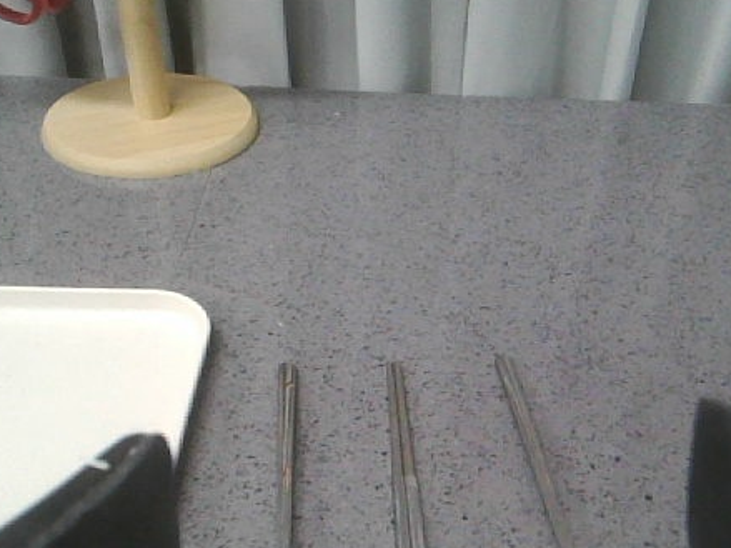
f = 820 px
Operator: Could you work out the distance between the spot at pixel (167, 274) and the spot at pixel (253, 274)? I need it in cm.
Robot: 4.8 centimeters
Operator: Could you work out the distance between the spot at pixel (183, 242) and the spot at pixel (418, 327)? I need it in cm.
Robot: 15.7 centimeters
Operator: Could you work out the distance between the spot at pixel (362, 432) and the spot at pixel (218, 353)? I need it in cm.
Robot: 9.0 centimeters
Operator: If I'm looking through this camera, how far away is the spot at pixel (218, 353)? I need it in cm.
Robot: 42.5 centimeters
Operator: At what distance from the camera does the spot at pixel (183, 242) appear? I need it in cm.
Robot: 50.3 centimeters
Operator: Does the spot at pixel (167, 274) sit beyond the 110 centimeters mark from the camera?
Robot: No
